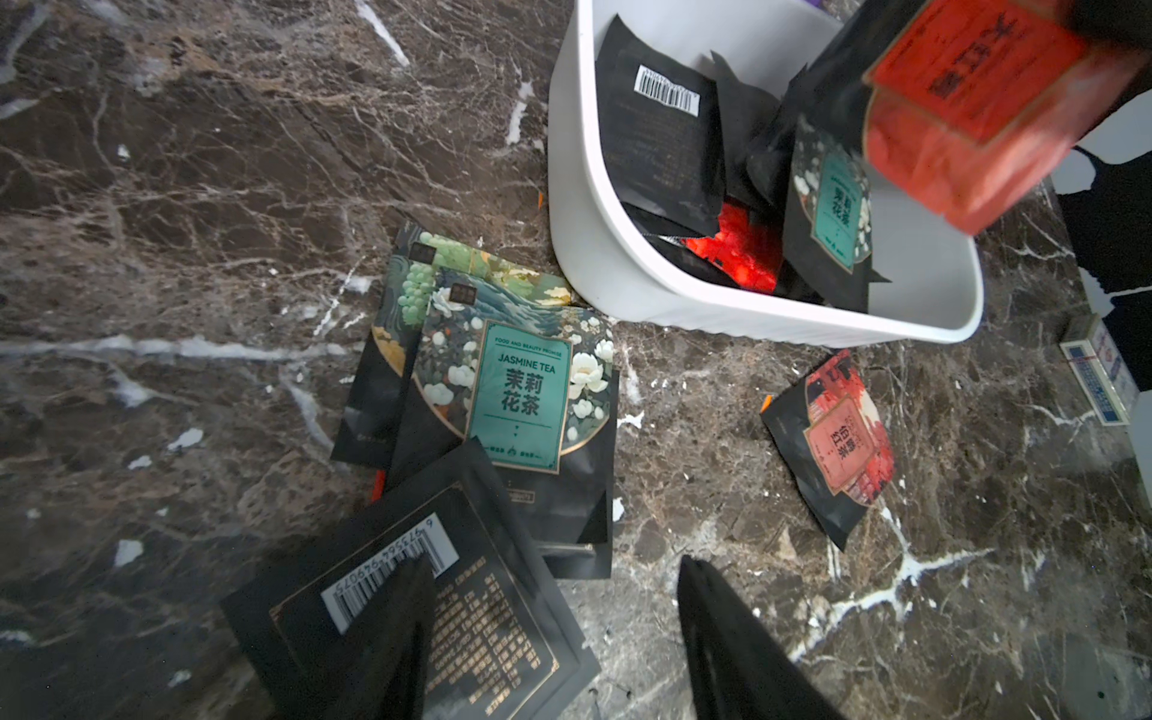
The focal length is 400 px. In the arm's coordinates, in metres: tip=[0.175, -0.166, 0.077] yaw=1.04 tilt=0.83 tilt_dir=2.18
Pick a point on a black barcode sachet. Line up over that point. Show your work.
Black barcode sachet: pixel (492, 629)
Going straight down, the gripper lands at: (509, 545)
Offset right in the picture ≈ -0.005 m
Offset up in the picture ≈ -0.024 m
Picture right, in the arm's axes = (cos(yaw), sin(yaw)) = (cos(1.04), sin(1.04)) = (0.506, 0.862)
Picture up, in the arm's axes = (-sin(yaw), cos(yaw)) = (-0.862, 0.506)
Move = offset right · picture right + offset up · picture up = -0.005 · (0.506, 0.862) + (-0.024) · (-0.862, 0.506) = (0.018, -0.016) m
New position = tip + move = (0.175, -0.166) + (0.018, -0.016) = (0.193, -0.182) m
Distance to move = √(0.018² + (-0.016)²) = 0.024 m
Lined up before moving (within 0.02 m)? 0.024 ≥ 0.02, so no
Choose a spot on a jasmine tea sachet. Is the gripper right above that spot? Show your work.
Jasmine tea sachet: pixel (521, 398)
Going straight down, the gripper lands at: (509, 545)
Offset right in the picture ≈ 0.004 m
Offset up in the picture ≈ 0.047 m
Picture right, in the arm's axes = (cos(yaw), sin(yaw)) = (cos(1.04), sin(1.04)) = (0.506, 0.862)
Picture up, in the arm's axes = (-sin(yaw), cos(yaw)) = (-0.862, 0.506)
Move = offset right · picture right + offset up · picture up = 0.004 · (0.506, 0.862) + 0.047 · (-0.862, 0.506) = (-0.038, 0.027) m
New position = tip + move = (0.175, -0.166) + (-0.038, 0.027) = (0.137, -0.139) m
Distance to move = √((-0.038)² + 0.027²) = 0.047 m
Lined up (within 0.02 m)? 0.047 ≥ 0.02, so no
